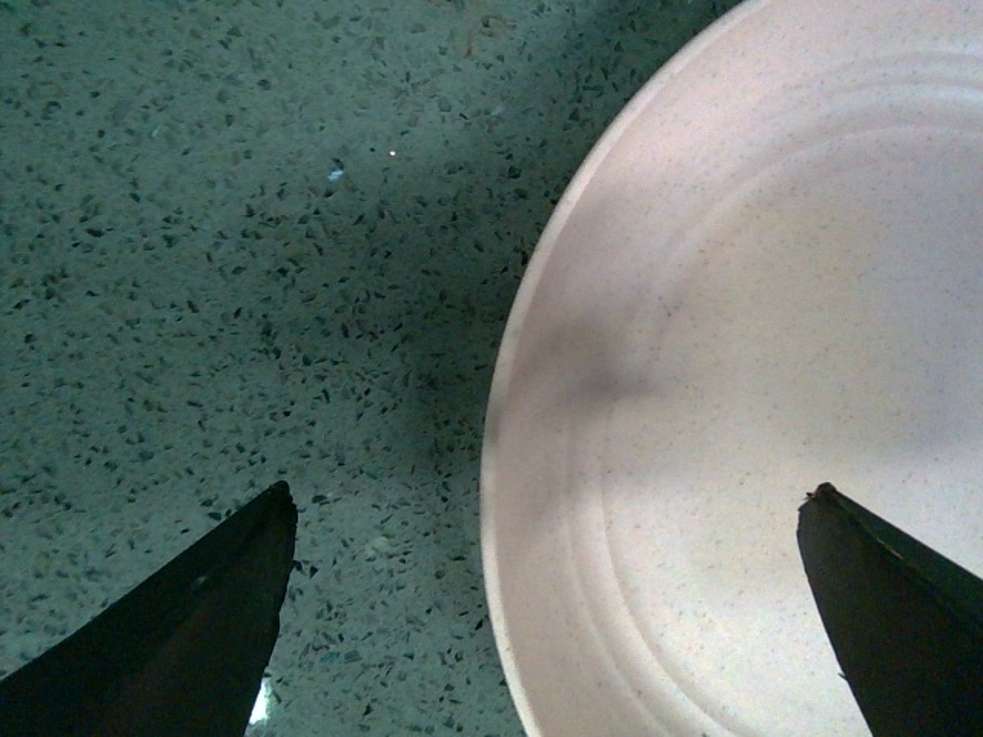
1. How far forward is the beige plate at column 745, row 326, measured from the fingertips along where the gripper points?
~5.1 centimeters
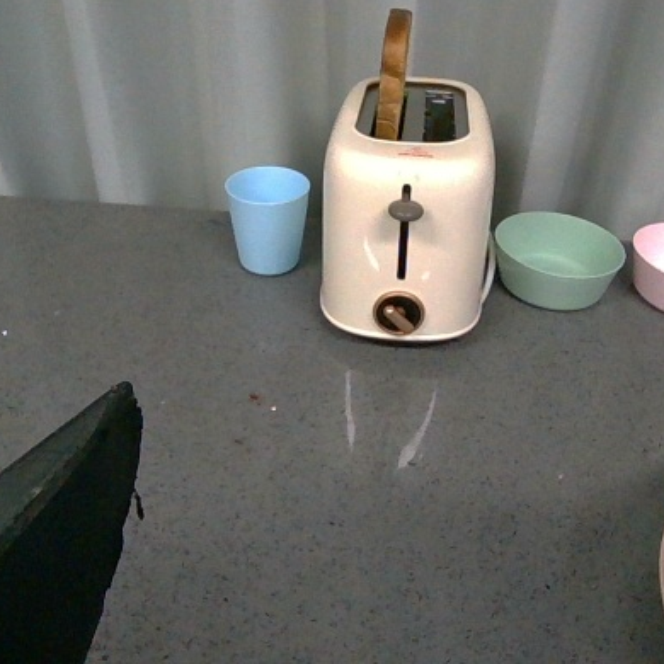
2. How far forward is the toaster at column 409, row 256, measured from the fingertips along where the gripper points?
~35.5 centimeters
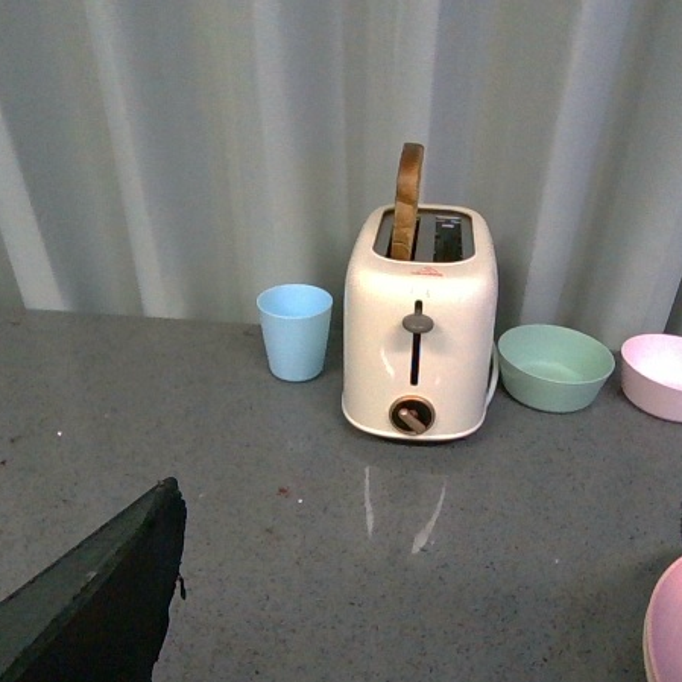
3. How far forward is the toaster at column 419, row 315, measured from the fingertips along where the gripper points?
~34.4 centimeters
